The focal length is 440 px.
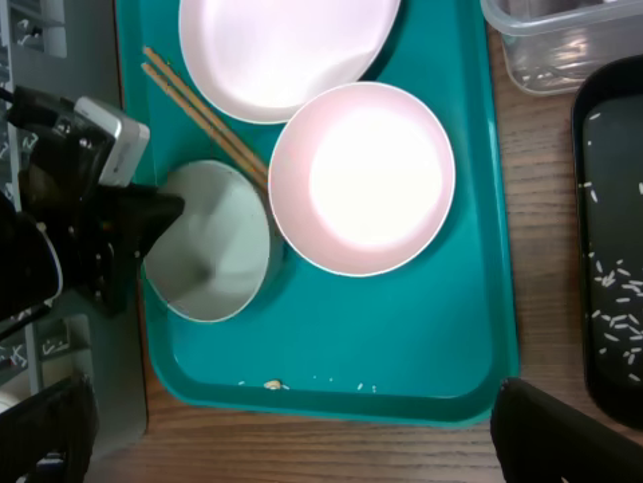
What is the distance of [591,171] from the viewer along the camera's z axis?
0.870 ft

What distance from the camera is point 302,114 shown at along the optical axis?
28.6 cm

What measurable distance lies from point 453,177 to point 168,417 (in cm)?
33.7

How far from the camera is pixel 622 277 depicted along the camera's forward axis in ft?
0.85

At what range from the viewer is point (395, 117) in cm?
29.6

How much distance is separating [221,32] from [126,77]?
10.3cm

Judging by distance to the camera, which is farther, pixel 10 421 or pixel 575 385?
pixel 575 385

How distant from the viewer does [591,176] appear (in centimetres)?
26.5

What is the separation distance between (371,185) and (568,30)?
14.9cm

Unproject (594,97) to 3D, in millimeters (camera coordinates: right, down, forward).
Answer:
(155, -82, 256)

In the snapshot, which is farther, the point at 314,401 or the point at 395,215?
the point at 314,401

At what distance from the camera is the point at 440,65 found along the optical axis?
29.5 cm

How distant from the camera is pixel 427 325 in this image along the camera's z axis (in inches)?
12.01

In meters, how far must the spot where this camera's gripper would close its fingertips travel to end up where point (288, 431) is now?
0.29

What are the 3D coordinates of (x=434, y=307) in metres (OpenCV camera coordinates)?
(0.077, 0.045, 0.303)

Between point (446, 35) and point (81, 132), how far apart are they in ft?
0.79

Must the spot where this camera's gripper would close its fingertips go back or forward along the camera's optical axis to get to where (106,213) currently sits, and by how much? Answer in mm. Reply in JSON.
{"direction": "forward", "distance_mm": 170}

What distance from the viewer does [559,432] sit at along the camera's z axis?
0.07 meters

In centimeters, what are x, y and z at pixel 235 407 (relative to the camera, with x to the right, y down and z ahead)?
(-7.1, 13.6, 35.2)

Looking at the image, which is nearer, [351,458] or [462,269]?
[462,269]

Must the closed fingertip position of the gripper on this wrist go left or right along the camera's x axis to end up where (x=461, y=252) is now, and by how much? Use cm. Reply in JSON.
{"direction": "right", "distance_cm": 9.9}

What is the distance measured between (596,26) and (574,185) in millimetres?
111

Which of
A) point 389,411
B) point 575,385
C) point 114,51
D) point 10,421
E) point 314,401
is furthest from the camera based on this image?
point 114,51

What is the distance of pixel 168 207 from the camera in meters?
0.33

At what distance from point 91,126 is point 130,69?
18.3cm

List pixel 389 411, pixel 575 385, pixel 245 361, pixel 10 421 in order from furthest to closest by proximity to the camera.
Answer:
pixel 245 361
pixel 389 411
pixel 575 385
pixel 10 421

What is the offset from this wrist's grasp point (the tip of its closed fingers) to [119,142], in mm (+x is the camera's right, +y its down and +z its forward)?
(-111, -92, 152)
